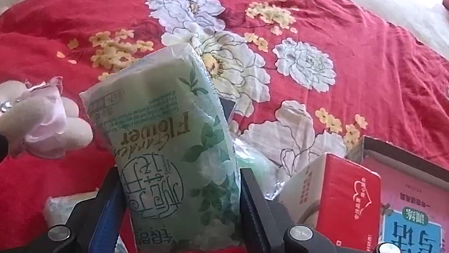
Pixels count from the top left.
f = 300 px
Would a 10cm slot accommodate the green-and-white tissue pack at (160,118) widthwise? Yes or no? yes
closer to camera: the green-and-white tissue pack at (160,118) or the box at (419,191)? green-and-white tissue pack
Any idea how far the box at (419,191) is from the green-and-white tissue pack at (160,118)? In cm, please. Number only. 38.9
